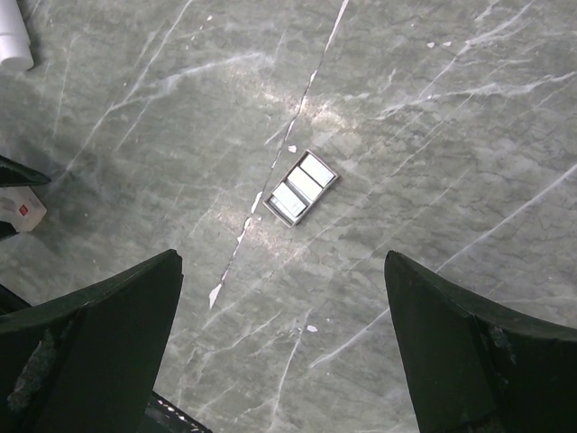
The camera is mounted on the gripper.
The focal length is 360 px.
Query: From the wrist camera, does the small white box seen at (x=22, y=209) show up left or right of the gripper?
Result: Left for the small white box seen at (x=22, y=209).
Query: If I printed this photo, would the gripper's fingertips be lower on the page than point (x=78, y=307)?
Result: No.
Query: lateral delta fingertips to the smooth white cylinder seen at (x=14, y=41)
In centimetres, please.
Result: 24.5 cm left or so.
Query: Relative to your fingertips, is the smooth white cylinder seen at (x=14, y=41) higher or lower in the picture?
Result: In the picture, the smooth white cylinder seen at (x=14, y=41) appears higher than the fingertips.
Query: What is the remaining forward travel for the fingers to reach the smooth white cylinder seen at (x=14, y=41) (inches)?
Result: I'd say 9.3 in.
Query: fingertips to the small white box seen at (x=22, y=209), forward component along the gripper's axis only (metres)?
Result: About 0.132 m.
